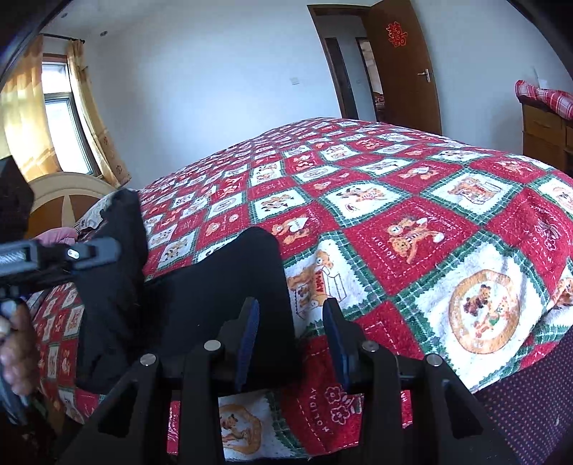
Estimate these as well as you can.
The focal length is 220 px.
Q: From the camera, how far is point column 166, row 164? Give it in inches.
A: 82.0
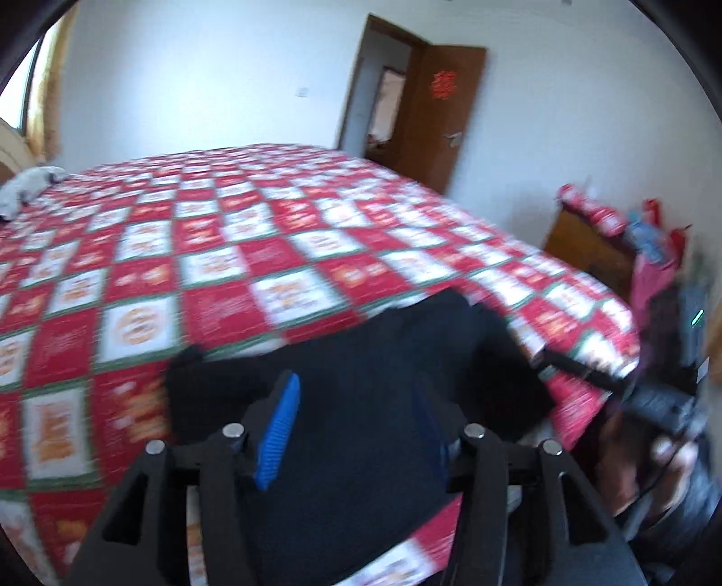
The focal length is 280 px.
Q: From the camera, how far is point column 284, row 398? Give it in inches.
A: 3.8
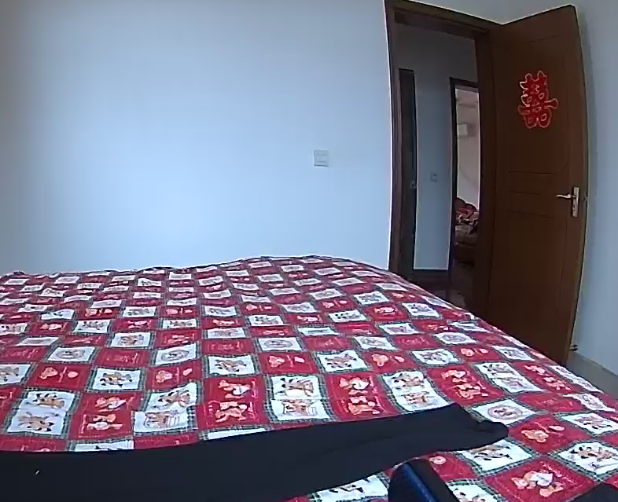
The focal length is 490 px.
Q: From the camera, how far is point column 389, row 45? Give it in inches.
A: 106.4
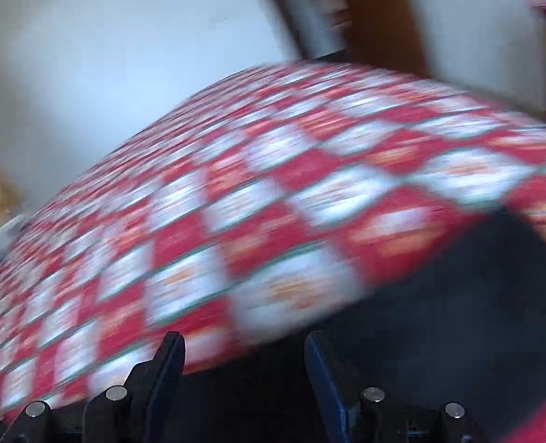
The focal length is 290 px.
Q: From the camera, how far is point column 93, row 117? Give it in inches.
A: 73.7
